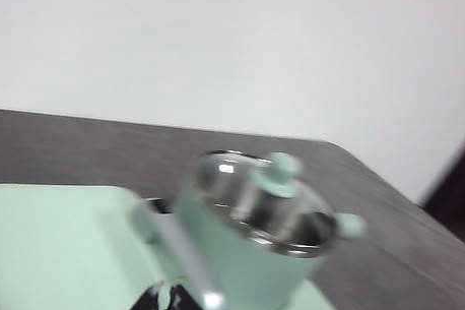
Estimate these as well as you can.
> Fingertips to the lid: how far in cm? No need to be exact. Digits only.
33
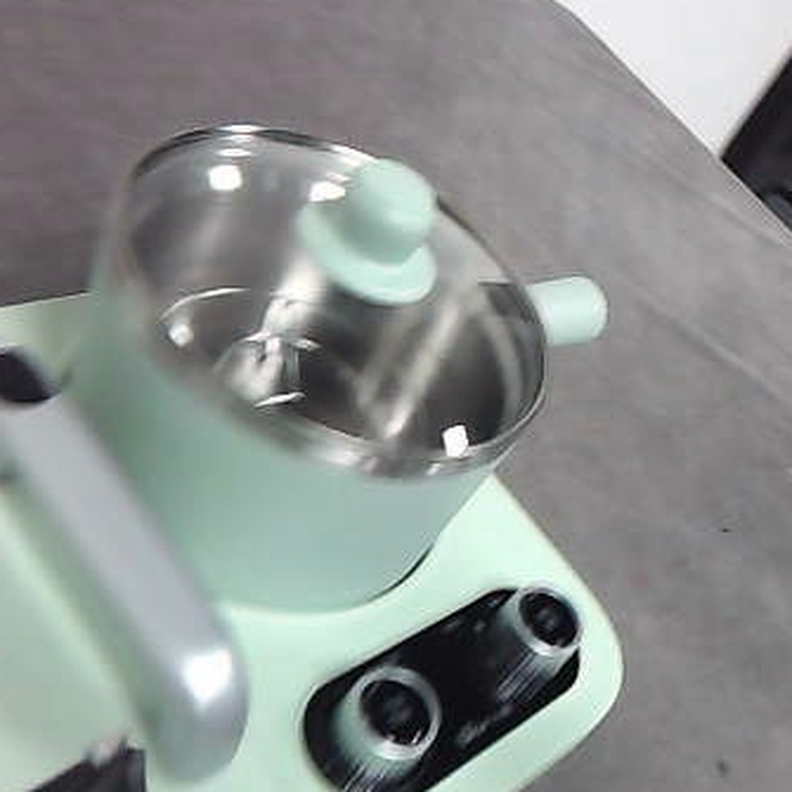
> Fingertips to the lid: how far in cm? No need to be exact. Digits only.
27
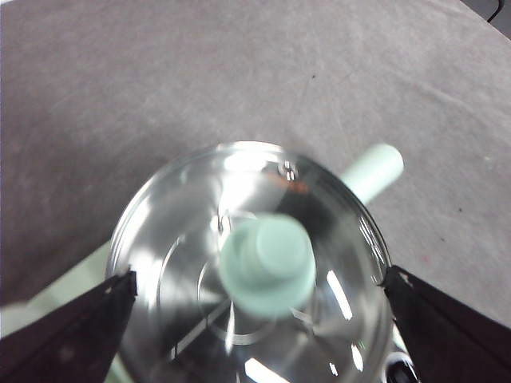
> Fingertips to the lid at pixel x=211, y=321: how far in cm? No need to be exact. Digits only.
10
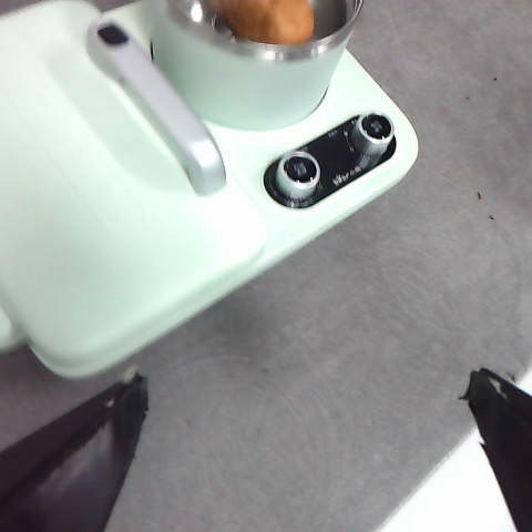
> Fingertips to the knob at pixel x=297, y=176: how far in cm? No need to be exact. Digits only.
28
